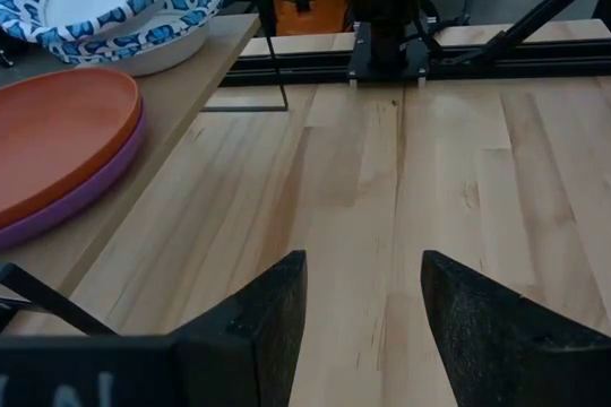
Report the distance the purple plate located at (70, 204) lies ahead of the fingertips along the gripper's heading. 5.0 in.
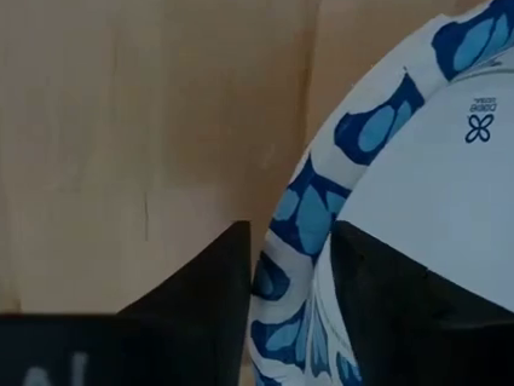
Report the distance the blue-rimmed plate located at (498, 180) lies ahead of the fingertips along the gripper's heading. 1.9 in.
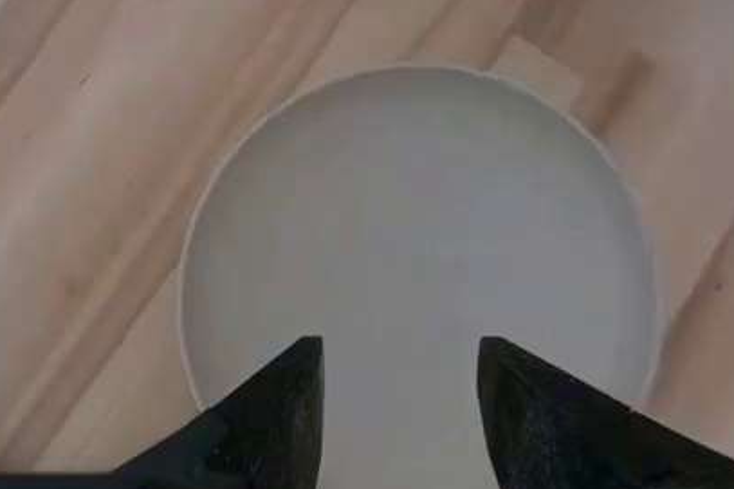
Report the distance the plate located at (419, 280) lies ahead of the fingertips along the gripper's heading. 6.1 in.
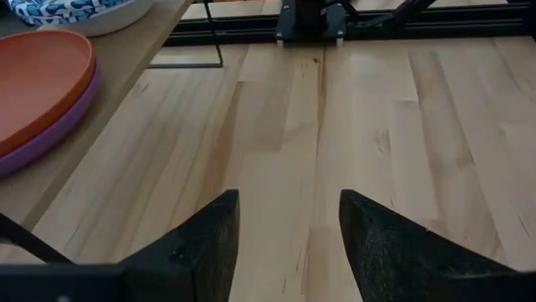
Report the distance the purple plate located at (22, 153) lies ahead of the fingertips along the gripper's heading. 4.7 in.
